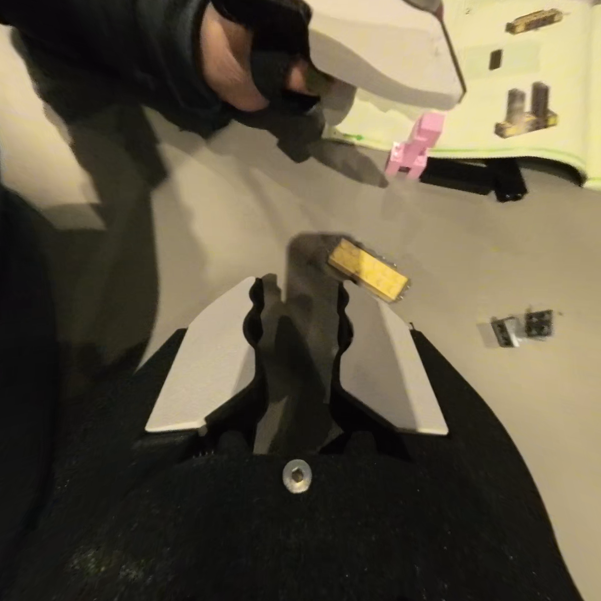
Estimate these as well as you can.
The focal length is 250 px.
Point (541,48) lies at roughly nineteen centimetres from the camera.
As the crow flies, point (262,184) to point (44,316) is seventeen centimetres.
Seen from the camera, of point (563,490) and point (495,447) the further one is point (563,490).
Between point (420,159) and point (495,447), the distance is eighteen centimetres.
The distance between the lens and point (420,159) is seventeen centimetres.
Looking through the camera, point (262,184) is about nineteen centimetres away.
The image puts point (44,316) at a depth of seventeen centimetres.
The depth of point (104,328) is seventeen centimetres.
